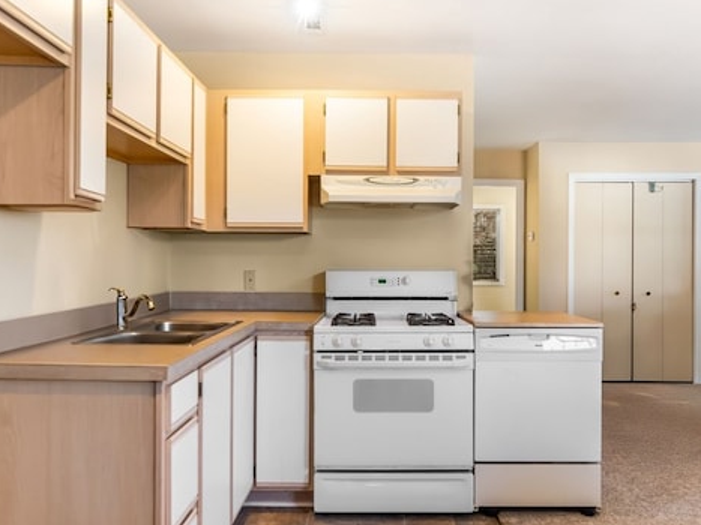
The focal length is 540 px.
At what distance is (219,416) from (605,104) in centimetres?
368

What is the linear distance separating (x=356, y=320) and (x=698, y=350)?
4246 millimetres

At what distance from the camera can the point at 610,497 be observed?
2.73m

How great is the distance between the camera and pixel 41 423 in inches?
62.8

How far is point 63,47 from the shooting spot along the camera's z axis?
5.25 feet

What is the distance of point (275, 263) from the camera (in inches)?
130

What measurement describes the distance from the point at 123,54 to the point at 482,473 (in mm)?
2326

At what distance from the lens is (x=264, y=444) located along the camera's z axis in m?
2.67

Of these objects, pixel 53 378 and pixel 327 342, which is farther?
pixel 327 342

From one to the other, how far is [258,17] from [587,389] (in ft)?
8.02

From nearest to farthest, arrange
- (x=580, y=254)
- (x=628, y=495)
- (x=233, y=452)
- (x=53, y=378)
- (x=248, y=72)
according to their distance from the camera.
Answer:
(x=53, y=378), (x=233, y=452), (x=628, y=495), (x=248, y=72), (x=580, y=254)

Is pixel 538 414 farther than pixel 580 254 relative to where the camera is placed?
No

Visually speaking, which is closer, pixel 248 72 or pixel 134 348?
pixel 134 348

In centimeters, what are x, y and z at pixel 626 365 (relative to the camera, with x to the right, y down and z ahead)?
(278, 104, 534)

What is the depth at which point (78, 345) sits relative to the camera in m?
1.96

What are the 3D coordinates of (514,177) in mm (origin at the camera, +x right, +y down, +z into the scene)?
(1778, -919, 5842)

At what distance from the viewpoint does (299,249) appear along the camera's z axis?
3288mm

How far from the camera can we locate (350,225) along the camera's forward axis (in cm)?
328

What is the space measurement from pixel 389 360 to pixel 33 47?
69.7 inches

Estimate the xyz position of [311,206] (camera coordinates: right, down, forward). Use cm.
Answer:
(-23, -33, 326)

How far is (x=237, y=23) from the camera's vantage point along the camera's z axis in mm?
2881

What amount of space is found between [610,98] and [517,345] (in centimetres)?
248

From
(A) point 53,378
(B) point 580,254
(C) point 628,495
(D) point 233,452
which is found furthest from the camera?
(B) point 580,254
